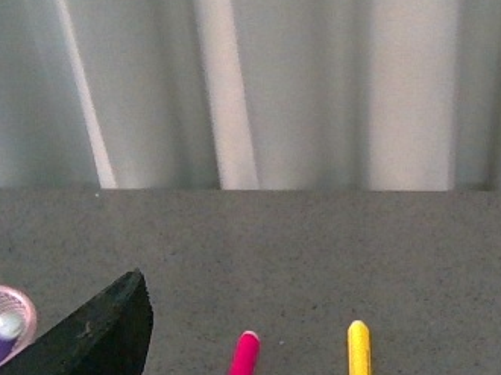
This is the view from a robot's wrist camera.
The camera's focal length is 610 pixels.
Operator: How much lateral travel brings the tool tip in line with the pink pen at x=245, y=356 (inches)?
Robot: Left by 3.0 in.
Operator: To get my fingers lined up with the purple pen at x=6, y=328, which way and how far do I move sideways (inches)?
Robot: Left by 7.7 in.
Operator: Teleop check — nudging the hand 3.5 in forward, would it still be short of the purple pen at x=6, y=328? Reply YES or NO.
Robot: YES.
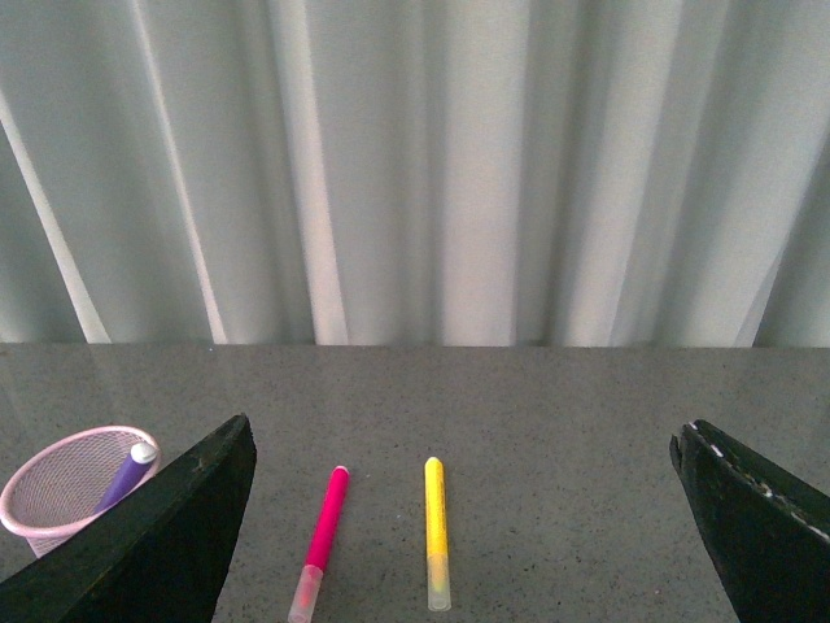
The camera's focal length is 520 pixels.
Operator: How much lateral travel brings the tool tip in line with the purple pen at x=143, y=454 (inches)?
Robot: Left by 7.4 in.
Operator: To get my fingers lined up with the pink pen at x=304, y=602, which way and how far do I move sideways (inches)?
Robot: Left by 3.4 in.
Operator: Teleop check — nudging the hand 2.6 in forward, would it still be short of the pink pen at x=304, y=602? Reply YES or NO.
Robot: YES.
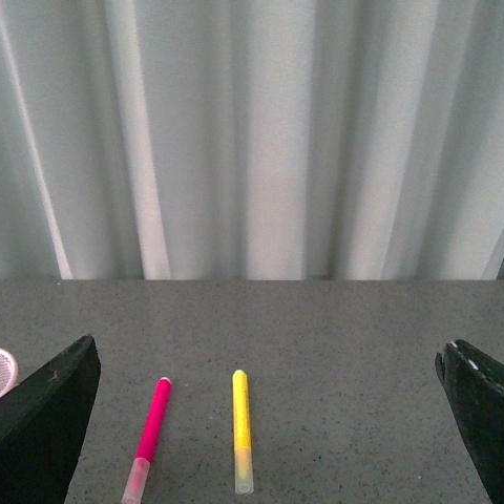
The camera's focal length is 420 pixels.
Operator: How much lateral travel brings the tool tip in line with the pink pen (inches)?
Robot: Left by 3.4 in.
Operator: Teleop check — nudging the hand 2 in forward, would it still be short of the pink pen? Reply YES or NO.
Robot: YES.
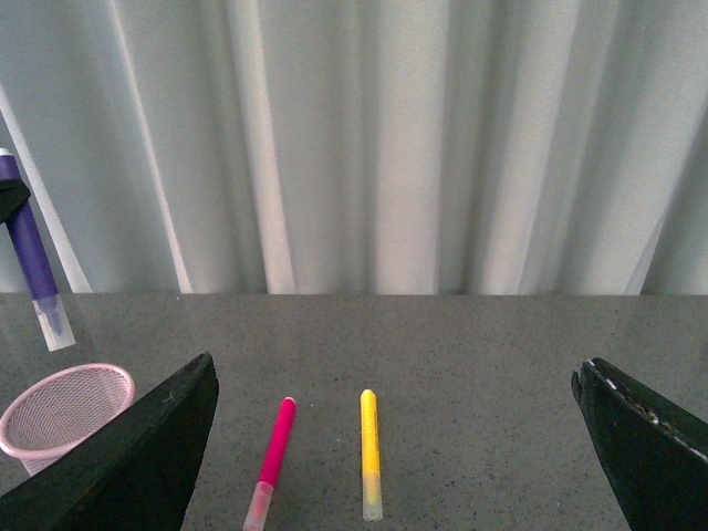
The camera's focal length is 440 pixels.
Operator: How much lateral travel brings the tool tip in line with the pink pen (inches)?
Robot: Left by 3.4 in.
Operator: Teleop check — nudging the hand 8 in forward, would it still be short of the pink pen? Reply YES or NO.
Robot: NO.
